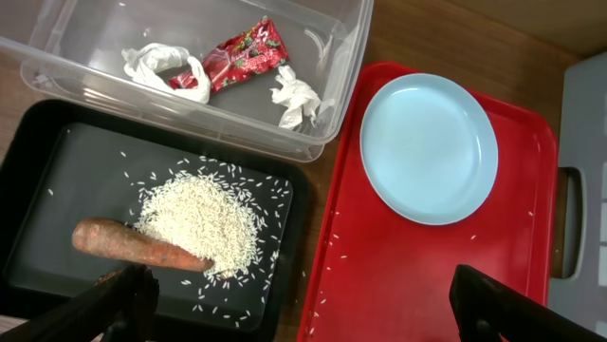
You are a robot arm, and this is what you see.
Where in the image can you see the black tub? (38, 238)
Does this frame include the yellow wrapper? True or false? false
Find a carrot and give the pixel. (134, 243)
